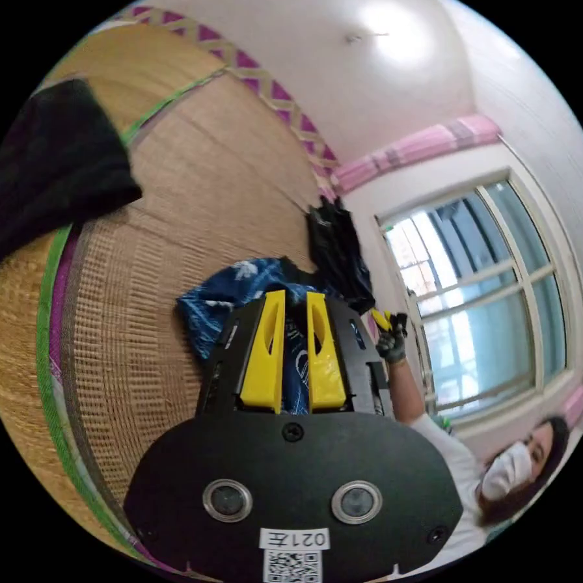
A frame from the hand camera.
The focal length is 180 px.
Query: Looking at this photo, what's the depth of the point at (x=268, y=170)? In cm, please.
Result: 61.0
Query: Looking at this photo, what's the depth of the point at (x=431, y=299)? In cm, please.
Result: 138.5
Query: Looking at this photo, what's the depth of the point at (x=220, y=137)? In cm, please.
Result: 41.1
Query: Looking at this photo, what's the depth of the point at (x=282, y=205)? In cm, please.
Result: 59.7
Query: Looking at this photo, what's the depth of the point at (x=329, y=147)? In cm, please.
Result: 159.6
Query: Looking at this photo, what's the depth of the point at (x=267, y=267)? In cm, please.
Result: 39.6
